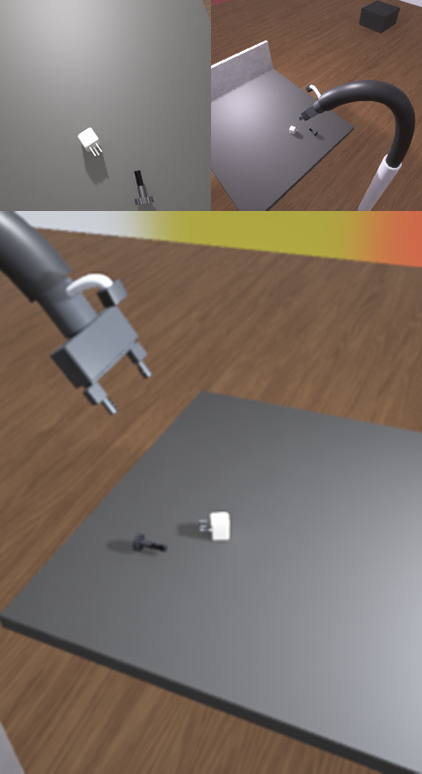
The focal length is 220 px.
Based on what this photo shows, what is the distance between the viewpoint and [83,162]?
15.36 inches

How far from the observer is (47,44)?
517 mm

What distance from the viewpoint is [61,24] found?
540 millimetres

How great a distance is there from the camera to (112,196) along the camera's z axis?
0.36m

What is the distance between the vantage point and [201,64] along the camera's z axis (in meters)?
0.46

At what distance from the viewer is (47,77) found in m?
0.48

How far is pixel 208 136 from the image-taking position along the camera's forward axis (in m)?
0.40

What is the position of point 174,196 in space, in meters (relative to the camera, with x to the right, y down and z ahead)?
(0.112, 0.149, 0.358)

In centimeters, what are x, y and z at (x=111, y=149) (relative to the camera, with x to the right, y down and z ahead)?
(1.1, 8.1, 39.8)

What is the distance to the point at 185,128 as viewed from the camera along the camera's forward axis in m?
0.41

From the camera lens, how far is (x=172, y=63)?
1.541 feet
